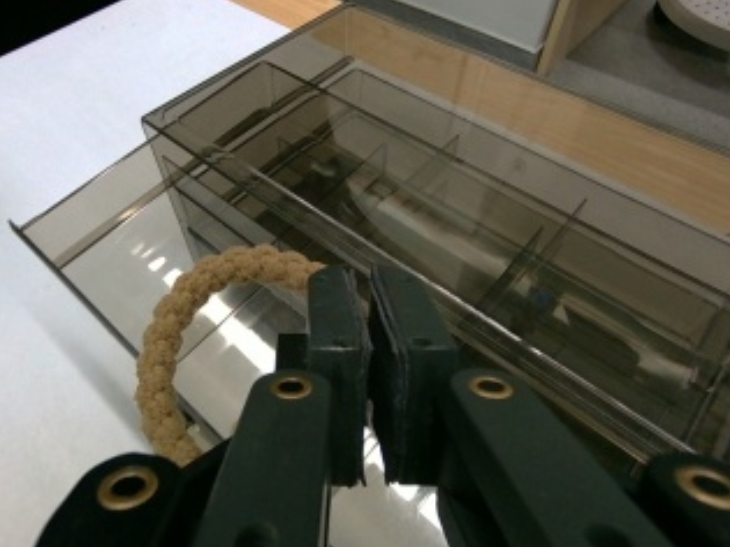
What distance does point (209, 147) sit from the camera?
190 mm

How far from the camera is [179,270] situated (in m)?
0.283

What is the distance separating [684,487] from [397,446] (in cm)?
3.7

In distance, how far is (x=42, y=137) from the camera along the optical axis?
0.348 metres

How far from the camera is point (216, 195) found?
0.656 feet

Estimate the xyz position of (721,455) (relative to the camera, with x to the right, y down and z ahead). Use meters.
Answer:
(0.088, 0.045, 0.134)

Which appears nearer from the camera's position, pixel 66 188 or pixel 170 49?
pixel 66 188

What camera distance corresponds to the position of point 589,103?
9.03 inches

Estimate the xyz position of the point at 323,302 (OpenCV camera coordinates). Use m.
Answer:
(-0.008, 0.005, 0.093)

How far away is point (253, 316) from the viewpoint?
267 mm

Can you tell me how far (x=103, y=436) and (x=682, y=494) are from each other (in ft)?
0.774

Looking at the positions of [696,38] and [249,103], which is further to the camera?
[696,38]

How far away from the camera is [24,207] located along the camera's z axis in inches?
12.12

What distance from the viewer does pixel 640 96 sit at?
139.1 centimetres

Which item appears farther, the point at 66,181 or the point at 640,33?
the point at 640,33

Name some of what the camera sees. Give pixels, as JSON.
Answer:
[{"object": "rope ring", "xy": [184, 293]}]

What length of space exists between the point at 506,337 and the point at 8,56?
488 millimetres

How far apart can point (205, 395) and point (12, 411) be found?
0.313 feet
